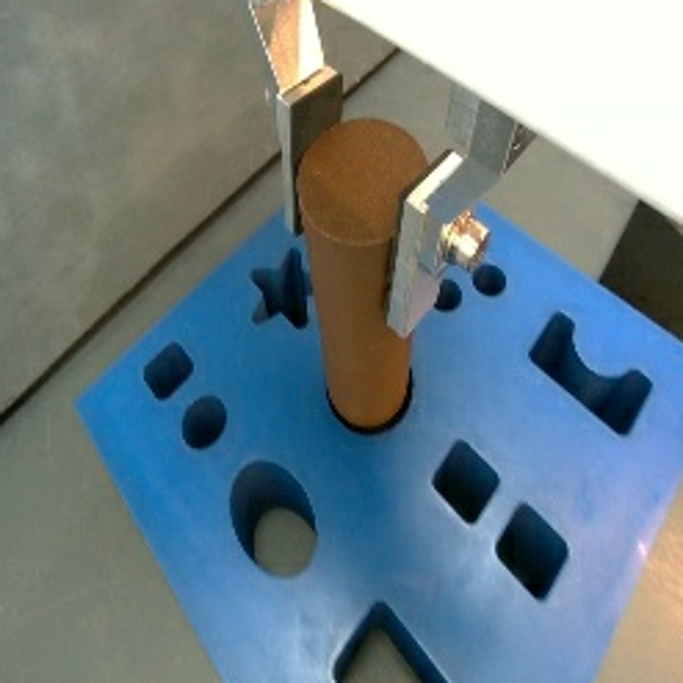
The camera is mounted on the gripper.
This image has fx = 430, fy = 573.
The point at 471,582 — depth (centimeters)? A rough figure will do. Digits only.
17

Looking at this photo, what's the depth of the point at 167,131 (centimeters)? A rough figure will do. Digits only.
32

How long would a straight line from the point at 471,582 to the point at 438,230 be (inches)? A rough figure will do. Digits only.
4

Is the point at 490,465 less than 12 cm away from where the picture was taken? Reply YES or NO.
NO.

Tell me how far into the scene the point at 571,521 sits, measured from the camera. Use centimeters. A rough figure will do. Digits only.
18

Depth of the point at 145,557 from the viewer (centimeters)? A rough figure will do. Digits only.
23

